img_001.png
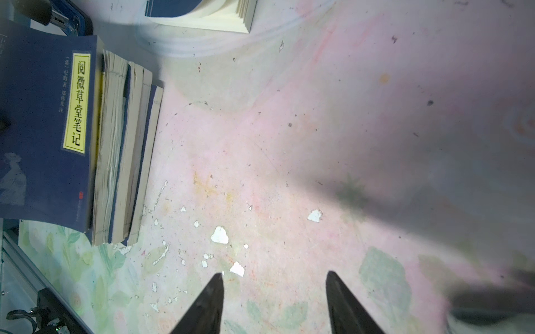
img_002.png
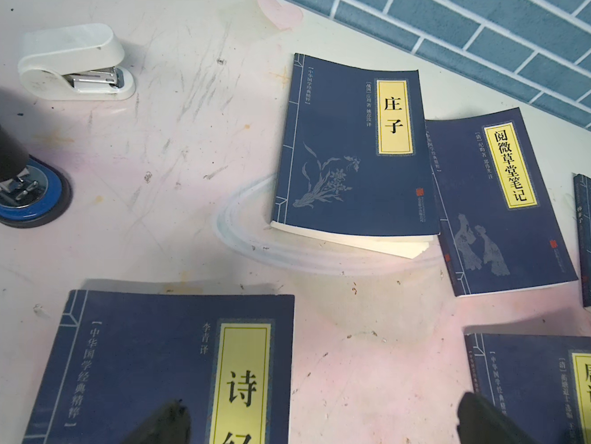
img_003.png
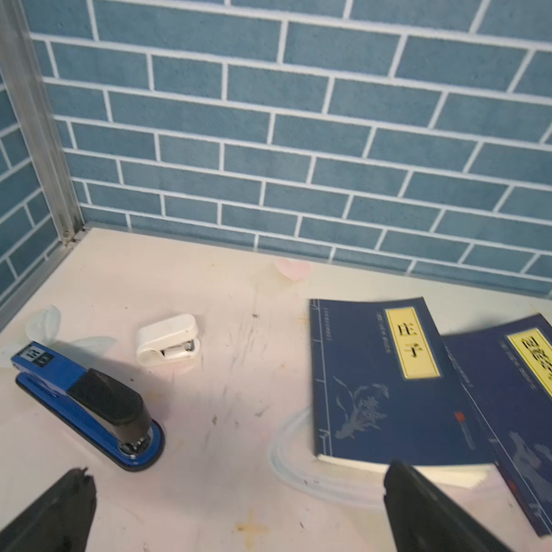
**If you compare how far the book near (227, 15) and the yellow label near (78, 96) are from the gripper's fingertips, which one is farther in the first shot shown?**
yellow label

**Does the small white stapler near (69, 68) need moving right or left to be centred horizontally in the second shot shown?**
right

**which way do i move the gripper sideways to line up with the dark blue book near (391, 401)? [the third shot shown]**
right

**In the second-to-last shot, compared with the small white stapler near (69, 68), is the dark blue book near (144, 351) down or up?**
down

